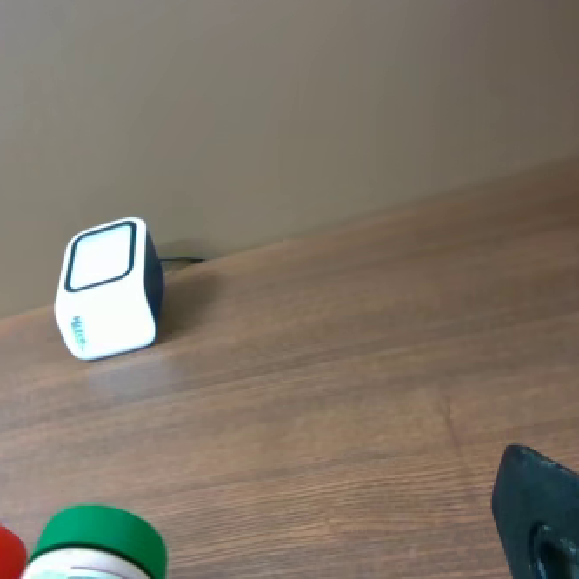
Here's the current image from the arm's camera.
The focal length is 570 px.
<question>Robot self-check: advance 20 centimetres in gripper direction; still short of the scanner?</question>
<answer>yes</answer>
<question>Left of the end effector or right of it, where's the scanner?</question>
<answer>Easy: left.</answer>
